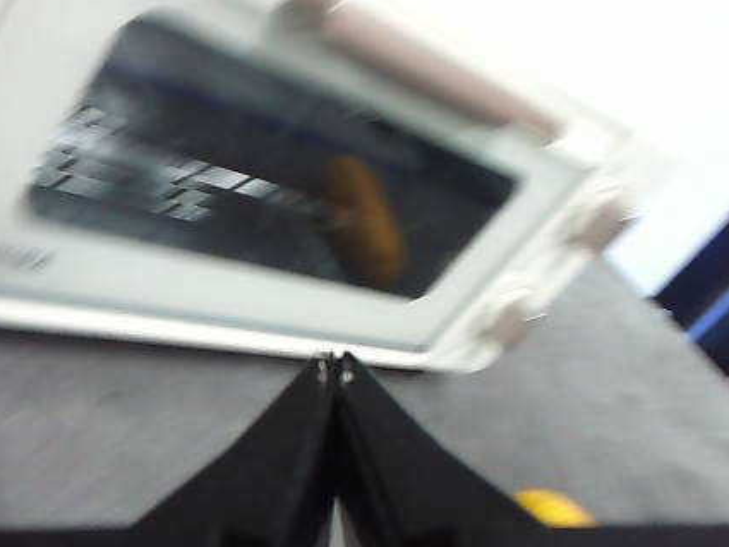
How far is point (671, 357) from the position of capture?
895 mm

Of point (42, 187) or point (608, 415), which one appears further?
point (608, 415)

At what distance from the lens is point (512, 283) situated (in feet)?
1.412

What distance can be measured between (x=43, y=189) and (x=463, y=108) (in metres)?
0.157

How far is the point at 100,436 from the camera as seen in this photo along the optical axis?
0.986ft

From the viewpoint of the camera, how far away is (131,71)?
23.4 cm

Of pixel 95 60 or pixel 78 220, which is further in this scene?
pixel 78 220

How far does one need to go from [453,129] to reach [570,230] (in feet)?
0.413

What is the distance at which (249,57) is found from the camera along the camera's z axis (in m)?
0.249

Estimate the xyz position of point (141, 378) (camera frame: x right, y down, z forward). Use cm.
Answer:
(-9.6, 4.5, 33.7)

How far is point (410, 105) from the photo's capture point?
11.67 inches

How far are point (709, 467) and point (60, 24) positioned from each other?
0.669 metres

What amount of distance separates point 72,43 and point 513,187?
21.6 cm

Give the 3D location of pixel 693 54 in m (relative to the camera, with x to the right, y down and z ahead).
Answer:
(0.423, -0.283, 1.006)

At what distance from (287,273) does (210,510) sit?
256 mm

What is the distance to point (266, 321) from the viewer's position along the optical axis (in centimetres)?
35.5

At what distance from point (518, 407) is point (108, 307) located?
341 mm

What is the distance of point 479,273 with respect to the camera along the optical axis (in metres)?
0.410

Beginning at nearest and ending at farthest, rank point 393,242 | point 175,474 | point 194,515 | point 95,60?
point 194,515
point 95,60
point 175,474
point 393,242

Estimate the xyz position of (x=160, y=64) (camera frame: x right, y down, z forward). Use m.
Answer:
(-0.064, -0.065, 0.237)

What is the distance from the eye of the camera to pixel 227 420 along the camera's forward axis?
0.353 m

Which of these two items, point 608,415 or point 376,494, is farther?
point 608,415

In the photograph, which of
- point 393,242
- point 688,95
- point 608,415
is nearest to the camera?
point 393,242
